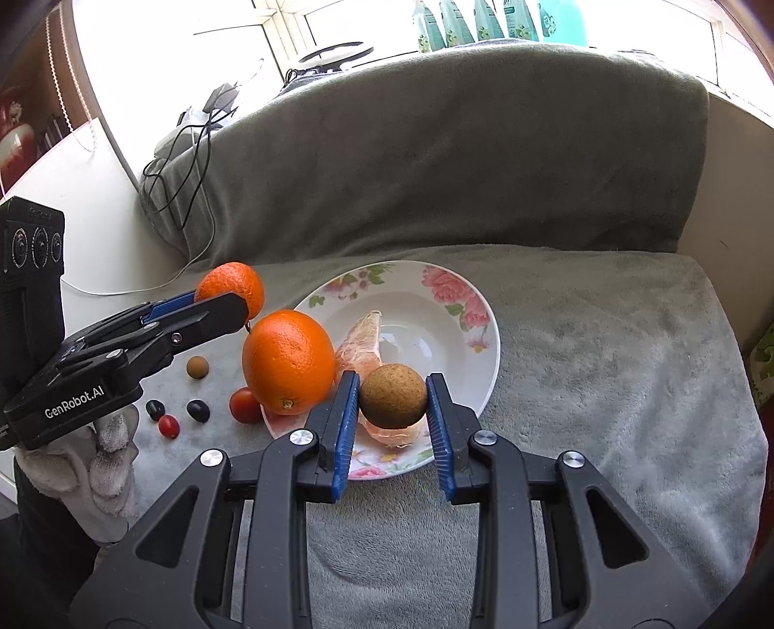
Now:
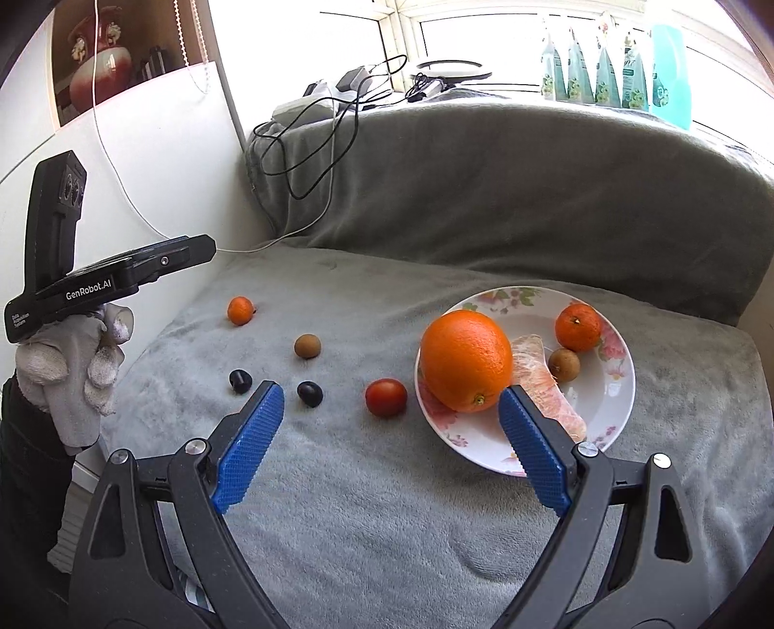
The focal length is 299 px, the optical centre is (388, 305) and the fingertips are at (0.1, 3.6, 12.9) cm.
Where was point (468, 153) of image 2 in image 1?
[304, 144]
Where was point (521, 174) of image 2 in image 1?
[358, 148]
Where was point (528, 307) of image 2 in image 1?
[379, 285]
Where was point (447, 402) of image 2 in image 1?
[268, 408]
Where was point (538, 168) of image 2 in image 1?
[373, 135]
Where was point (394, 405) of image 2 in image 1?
[255, 411]
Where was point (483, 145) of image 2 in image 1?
[314, 132]
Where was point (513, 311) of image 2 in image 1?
[363, 294]
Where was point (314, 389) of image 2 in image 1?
[200, 406]
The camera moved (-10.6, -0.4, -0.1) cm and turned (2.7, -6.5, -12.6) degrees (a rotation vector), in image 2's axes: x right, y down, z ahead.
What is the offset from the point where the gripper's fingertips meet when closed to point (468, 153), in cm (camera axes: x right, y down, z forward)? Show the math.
Same point in image 1: (304, 144)
Lens distortion: too large to triangulate
Estimated depth ≈ 28.4 cm
Right of the camera ≈ 8.6 cm
Down from the camera ≈ -16.4 cm
From the fingertips = (right, down, depth) - fingertips = (8.6, -16.4, 28.4) - (0.1, 3.6, 12.9) = (8.5, -20.0, 15.5) cm
Is that point where the fingertips would close? no
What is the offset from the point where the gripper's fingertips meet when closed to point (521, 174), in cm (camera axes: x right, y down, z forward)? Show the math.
Same point in image 1: (358, 148)
Lens distortion: too large to triangulate
Estimated depth ≈ 27.0 cm
Right of the camera ≈ 13.9 cm
Down from the camera ≈ -13.7 cm
From the fingertips = (right, down, depth) - fingertips = (13.9, -13.7, 27.0) - (0.1, 3.6, 12.9) = (13.8, -17.3, 14.1) cm
Is that point where the fingertips would close? no
